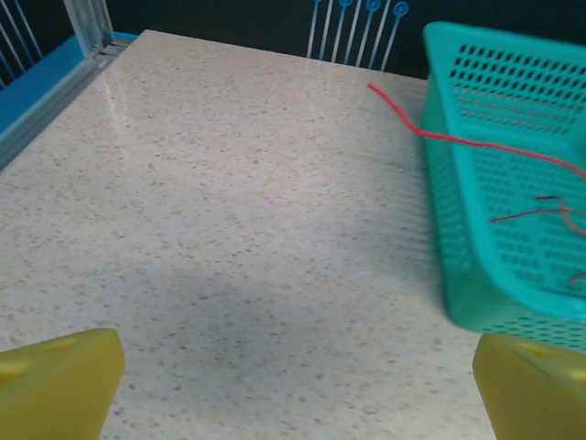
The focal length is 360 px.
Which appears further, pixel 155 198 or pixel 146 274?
pixel 155 198

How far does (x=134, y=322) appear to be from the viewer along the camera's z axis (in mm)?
249

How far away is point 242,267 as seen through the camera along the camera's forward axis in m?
0.287

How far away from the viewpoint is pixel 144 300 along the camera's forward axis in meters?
0.260

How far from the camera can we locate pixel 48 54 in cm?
47.1

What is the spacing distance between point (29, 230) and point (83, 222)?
0.132ft

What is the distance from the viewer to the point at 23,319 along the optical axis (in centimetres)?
24.1

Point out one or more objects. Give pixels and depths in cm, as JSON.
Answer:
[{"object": "table", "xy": [366, 165], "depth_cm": 38.3}, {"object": "aluminium post", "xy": [87, 22], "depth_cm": 50.9}]

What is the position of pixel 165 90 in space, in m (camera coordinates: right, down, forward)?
(-0.156, -0.157, 0.432)

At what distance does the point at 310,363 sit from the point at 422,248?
14.7 cm

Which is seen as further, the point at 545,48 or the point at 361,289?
the point at 545,48

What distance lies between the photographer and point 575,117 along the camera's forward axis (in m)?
0.419

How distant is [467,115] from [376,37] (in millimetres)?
169

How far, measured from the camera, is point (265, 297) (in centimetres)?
27.2

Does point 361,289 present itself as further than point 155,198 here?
No

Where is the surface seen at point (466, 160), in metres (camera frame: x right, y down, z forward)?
(0.115, -0.039, 0.235)

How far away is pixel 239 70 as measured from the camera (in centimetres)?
48.1

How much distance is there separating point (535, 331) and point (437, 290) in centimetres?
7.4
